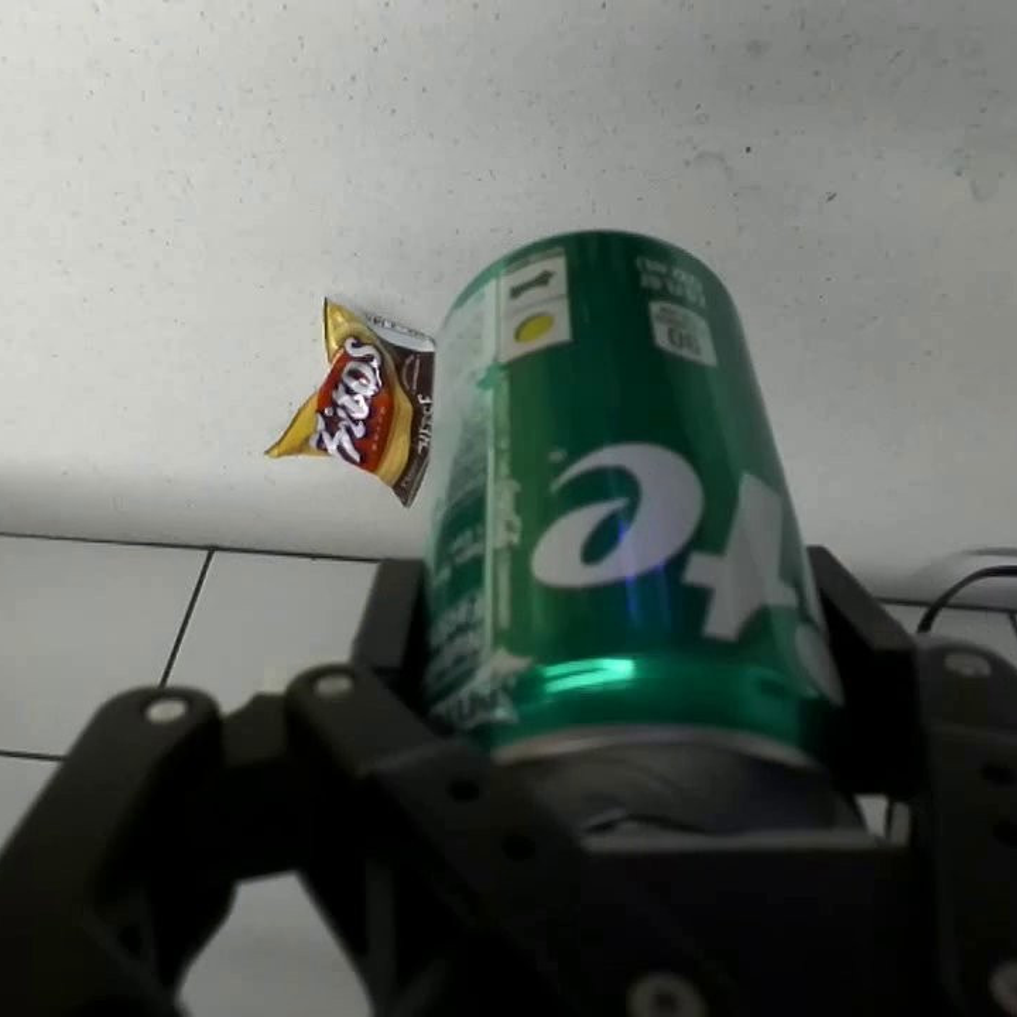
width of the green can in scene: 5.2 cm
